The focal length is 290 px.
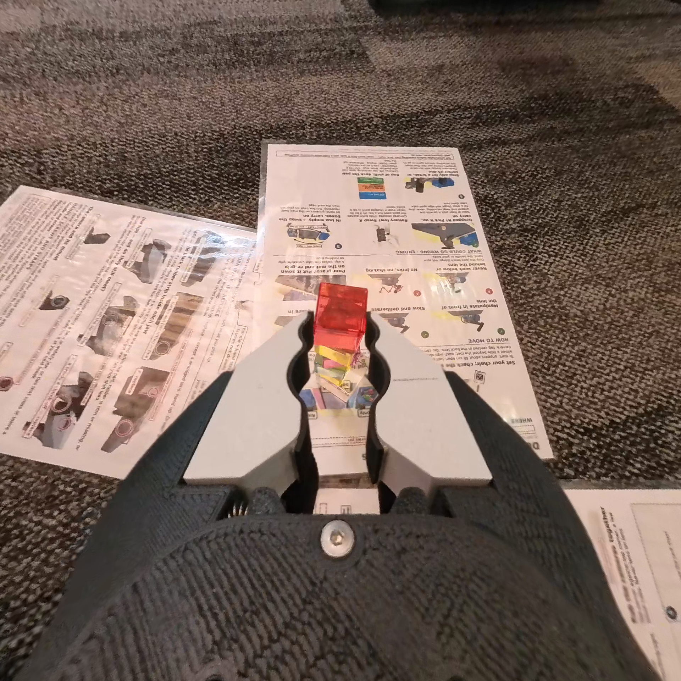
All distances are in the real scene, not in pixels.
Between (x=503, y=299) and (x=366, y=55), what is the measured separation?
20.13 inches

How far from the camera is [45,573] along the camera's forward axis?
0.218m

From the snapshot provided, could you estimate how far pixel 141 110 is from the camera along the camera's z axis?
41.7 centimetres

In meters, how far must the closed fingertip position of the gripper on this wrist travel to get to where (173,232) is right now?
0.298

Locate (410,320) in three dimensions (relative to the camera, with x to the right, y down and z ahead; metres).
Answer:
(0.079, -0.022, 0.320)

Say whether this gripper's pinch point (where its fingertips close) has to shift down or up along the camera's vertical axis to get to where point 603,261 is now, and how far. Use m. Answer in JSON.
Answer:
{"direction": "up", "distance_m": 0.089}

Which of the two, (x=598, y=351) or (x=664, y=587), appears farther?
(x=598, y=351)

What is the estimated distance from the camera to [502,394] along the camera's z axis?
29.4 cm

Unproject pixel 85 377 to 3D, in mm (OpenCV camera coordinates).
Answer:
(-243, 35, 273)

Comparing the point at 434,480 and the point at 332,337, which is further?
the point at 332,337

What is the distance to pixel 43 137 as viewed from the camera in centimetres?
38.5

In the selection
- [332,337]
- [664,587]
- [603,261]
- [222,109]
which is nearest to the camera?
[332,337]

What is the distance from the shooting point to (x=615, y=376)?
0.310m

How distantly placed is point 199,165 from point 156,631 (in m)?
0.471

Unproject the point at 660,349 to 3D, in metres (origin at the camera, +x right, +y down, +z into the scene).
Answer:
(0.366, 0.010, 0.326)

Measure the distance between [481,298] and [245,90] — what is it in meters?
0.479

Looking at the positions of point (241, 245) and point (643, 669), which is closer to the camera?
point (643, 669)

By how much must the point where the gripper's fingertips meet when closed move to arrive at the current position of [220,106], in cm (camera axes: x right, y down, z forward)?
(-18.1, -33.9, 27.8)

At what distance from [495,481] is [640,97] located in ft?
2.705

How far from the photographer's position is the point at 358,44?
0.519 meters

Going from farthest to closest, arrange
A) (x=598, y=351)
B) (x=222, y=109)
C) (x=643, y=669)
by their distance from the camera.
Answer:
(x=222, y=109) → (x=598, y=351) → (x=643, y=669)

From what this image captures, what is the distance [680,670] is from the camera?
0.221 meters

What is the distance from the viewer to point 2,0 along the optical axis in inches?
19.56

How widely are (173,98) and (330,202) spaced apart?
308 millimetres

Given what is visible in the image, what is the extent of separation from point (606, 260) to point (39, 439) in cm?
64.8

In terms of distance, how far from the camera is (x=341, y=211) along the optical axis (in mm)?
372

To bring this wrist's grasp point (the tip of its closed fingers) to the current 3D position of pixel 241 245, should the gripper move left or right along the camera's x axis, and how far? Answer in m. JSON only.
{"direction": "left", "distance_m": 0.118}
